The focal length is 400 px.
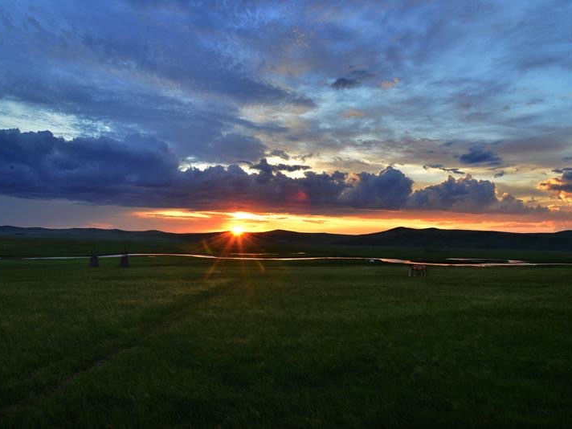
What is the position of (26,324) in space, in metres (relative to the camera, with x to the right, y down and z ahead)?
(-13.85, 5.92, 20.65)

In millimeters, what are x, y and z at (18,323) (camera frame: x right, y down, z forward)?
(-14553, 5926, 20965)

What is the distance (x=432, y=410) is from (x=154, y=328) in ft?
50.3

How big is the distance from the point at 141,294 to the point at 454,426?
93.2 feet

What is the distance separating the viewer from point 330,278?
2003 inches

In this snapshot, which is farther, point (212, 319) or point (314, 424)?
point (212, 319)

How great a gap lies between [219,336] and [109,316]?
812cm

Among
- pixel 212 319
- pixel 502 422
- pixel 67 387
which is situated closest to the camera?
pixel 502 422

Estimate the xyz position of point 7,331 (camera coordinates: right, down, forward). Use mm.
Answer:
(-13755, 5788, 19054)

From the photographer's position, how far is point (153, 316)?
24.1 meters

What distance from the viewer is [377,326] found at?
68.2 feet

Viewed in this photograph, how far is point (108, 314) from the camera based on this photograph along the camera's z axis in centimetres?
2334

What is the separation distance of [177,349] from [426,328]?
1222cm

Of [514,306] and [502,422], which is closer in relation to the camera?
[502,422]

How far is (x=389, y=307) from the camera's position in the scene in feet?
87.8

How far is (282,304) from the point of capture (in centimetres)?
2882

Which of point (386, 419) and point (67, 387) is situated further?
point (67, 387)

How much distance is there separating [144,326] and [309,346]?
32.3 feet

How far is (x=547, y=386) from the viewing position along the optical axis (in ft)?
38.7

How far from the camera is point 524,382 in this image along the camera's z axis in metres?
12.2

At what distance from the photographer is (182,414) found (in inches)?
401

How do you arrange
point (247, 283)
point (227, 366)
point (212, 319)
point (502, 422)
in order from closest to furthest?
point (502, 422)
point (227, 366)
point (212, 319)
point (247, 283)

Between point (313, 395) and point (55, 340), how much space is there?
12.7 meters
